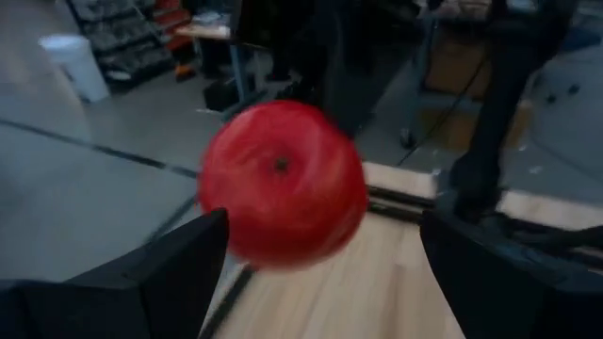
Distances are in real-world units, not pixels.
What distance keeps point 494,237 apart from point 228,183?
0.089 m

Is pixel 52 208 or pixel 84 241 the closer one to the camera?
pixel 84 241

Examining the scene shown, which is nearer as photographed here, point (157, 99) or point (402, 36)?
point (402, 36)

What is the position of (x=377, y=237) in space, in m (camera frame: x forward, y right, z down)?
(0.641, 0.155, 0.138)

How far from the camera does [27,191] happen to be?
2.211 meters

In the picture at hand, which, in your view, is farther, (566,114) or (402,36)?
(566,114)

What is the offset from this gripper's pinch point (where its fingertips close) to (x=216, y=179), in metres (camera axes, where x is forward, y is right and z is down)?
(0.010, -0.044, -0.016)

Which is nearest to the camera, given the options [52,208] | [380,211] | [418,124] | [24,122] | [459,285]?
[459,285]

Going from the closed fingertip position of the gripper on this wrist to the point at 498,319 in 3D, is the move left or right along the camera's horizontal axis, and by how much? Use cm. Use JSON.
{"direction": "right", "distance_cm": 3.7}

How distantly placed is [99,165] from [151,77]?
6.404 feet

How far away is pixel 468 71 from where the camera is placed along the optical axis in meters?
2.163

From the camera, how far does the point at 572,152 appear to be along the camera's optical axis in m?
2.242

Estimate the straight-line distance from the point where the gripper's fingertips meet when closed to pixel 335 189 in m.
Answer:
0.014

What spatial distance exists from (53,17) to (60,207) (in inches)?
121.24

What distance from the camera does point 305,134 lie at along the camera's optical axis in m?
0.118

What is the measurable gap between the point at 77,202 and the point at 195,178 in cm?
79.9

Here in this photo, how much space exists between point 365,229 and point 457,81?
2.047 metres

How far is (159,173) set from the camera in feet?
7.588

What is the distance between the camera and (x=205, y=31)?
2754mm

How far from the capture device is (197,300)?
82 millimetres

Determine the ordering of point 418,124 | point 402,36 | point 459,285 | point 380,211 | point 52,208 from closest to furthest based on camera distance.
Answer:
point 459,285, point 402,36, point 380,211, point 52,208, point 418,124

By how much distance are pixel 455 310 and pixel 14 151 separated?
3632 mm

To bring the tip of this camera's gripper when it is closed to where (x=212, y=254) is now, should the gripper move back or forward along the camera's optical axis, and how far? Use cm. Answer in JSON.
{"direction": "back", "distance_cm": 1.9}

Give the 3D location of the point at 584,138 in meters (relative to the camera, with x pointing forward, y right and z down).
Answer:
(2.363, 2.201, -0.262)

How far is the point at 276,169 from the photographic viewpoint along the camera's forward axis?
0.115 metres

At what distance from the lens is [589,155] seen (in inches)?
86.61

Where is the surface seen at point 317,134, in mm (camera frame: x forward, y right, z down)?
(119, 5, -15)
